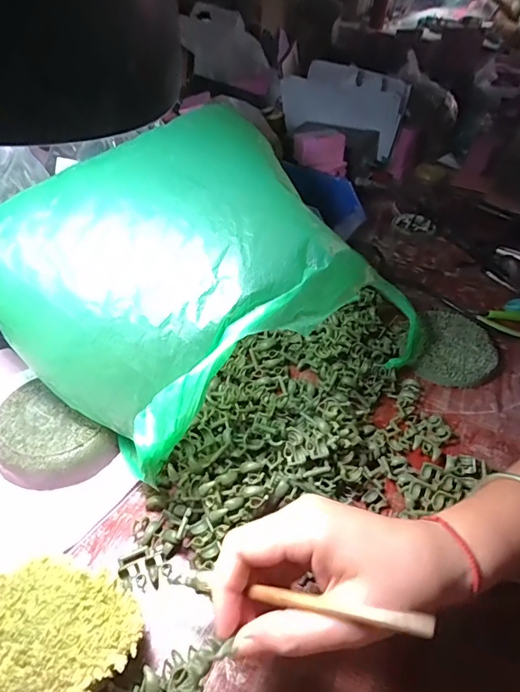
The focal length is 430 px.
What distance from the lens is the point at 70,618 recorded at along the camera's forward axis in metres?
0.254

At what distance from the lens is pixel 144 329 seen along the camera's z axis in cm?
28.0

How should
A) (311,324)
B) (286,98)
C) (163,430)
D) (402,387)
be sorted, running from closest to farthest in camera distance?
(163,430) < (311,324) < (402,387) < (286,98)

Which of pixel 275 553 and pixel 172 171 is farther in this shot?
pixel 172 171

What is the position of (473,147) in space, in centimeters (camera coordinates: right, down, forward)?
(44.8, -41.6, 90.8)

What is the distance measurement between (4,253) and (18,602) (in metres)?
0.216

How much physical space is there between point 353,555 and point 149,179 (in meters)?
0.275

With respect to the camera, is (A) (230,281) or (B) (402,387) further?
(B) (402,387)

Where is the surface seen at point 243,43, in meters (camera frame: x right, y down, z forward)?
(-0.031, -0.584, 0.836)

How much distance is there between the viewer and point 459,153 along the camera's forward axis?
37.10 inches

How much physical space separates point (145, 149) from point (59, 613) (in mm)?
319

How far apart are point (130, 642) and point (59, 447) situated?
0.154 m

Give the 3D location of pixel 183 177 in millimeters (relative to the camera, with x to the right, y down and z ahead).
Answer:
(-56, -124, 317)

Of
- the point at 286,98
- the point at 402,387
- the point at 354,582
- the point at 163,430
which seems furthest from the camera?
the point at 286,98

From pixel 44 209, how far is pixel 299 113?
0.702m

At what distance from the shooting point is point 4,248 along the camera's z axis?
0.282 metres

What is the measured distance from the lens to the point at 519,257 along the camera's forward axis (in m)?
0.641

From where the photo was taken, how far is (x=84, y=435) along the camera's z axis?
35.0 cm

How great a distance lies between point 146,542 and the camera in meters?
0.318

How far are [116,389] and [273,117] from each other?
70.3 cm

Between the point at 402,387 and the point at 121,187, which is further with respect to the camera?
the point at 402,387

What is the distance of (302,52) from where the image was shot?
3.909 ft

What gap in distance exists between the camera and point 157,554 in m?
0.312
